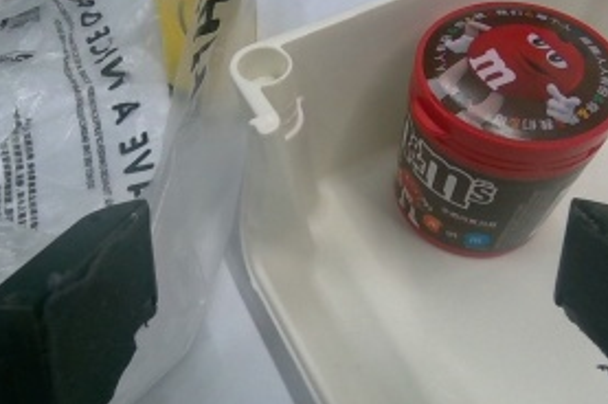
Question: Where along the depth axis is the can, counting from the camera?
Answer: 5.5 in

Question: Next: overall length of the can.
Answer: 3.6 in

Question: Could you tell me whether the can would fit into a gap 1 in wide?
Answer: no

